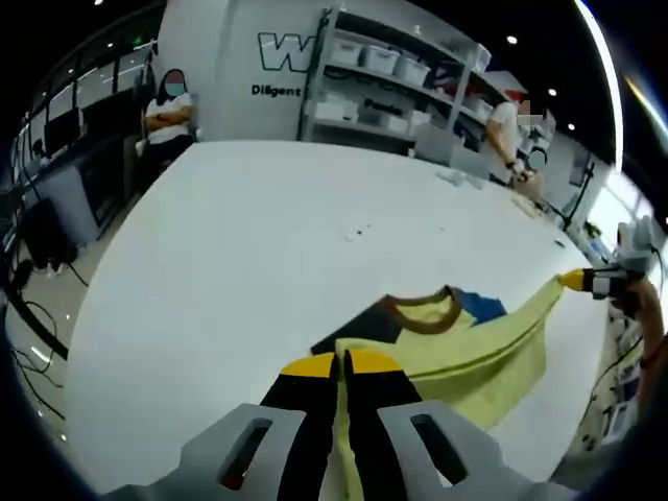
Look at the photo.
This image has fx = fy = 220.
Find the depth of the spot at pixel <275, 94>.
(1) 2844 mm
(2) 1860 mm
(3) 4349 mm
(4) 1216 mm
-> (2)
From where the camera stands, is the spot at pixel <301, 381> or the brown collar at <423, 313> closer?
(1) the spot at pixel <301, 381>
(2) the brown collar at <423, 313>
-> (1)
Tell me the distance from the camera to the spot at pixel <525, 199>.
(1) 441 mm
(2) 725 mm
(3) 1190 mm
-> (3)
The spot at pixel <337, 127> — depth?
(1) 2232 mm
(2) 1576 mm
-> (1)
I'm checking: the spot at pixel <283, 81> further than 3000 mm from the camera?
(1) No
(2) Yes
-> (1)
Which is closer: the spot at pixel <502, 132>, the spot at pixel <491, 242>?
(1) the spot at pixel <491, 242>
(2) the spot at pixel <502, 132>
-> (1)
Judging from the image, how far is the brown collar at <423, 313> from the spot at pixel <525, 199>?
(1) 1638 mm
(2) 7339 mm
(3) 3468 mm
-> (1)
